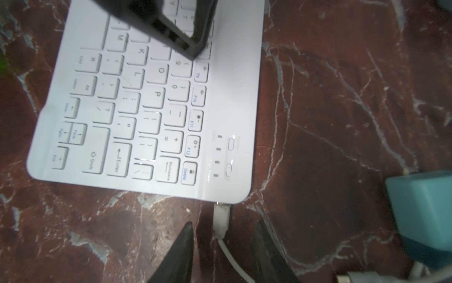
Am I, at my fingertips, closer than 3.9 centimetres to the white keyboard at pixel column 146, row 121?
no
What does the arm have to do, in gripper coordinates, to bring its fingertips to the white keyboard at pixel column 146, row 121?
5.3 centimetres to the left, 4.9 centimetres up, 4.0 centimetres forward
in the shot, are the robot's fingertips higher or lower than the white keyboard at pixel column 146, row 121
lower
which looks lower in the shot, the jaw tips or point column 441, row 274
point column 441, row 274
